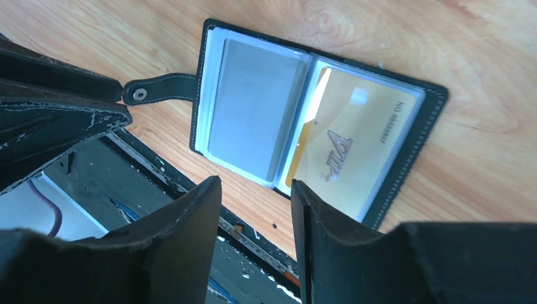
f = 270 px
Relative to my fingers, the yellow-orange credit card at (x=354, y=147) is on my right.
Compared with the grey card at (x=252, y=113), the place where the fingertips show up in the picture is lower.
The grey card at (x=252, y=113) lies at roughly 18.2 cm from the camera.
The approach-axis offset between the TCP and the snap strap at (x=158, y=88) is 7.2 cm.
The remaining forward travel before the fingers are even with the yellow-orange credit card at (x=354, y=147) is 2.4 cm.
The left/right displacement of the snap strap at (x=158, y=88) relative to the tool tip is 6.9 cm to the left.
